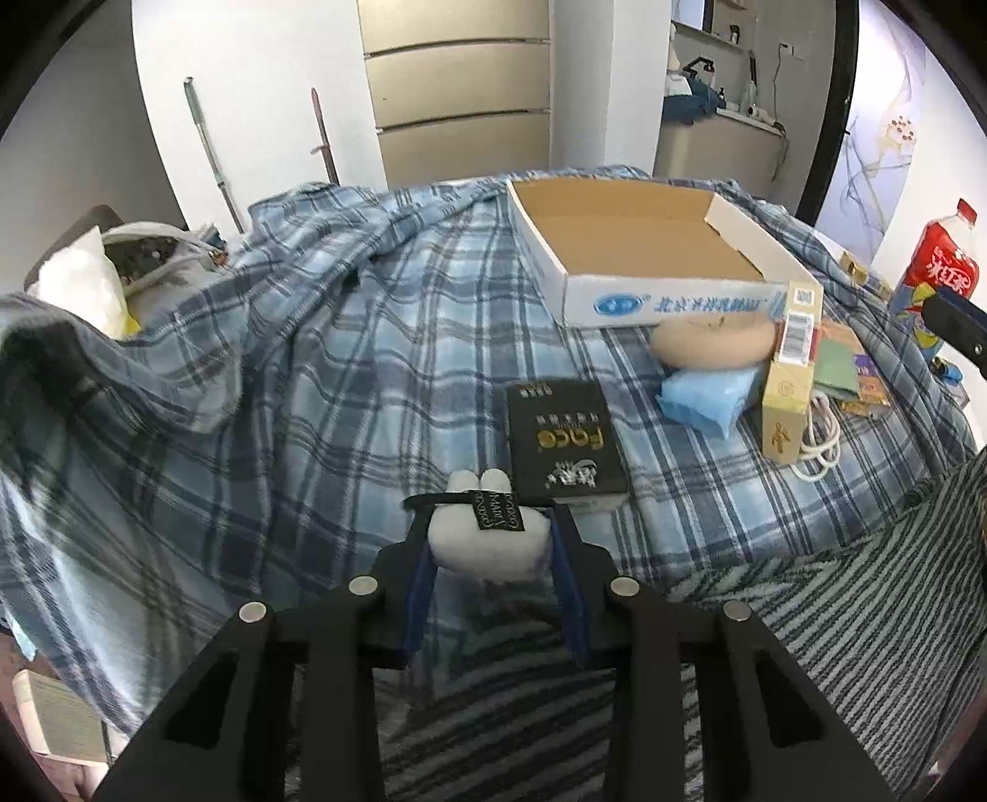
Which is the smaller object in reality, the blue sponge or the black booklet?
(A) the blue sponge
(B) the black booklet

A

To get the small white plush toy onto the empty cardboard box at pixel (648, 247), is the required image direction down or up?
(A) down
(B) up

B

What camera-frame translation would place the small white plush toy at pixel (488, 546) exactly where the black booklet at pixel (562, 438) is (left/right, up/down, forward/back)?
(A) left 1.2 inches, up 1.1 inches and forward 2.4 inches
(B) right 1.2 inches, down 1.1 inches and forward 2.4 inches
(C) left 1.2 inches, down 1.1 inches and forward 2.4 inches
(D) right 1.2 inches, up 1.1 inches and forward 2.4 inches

D

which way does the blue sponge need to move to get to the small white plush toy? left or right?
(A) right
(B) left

B

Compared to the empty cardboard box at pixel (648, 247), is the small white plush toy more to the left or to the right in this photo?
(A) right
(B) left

B

